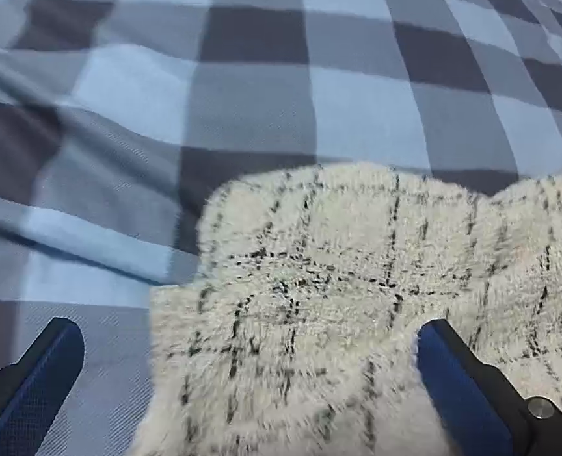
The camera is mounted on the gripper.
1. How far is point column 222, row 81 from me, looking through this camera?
The depth is 24.9 centimetres.
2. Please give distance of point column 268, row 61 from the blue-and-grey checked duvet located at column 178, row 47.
Approximately 6.5 centimetres.
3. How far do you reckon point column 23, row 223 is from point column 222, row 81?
That's roughly 15.3 centimetres.
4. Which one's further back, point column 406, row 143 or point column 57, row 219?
Point column 406, row 143 is the farther one.
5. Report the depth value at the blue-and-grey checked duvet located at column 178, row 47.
Looks like 25.9 centimetres.
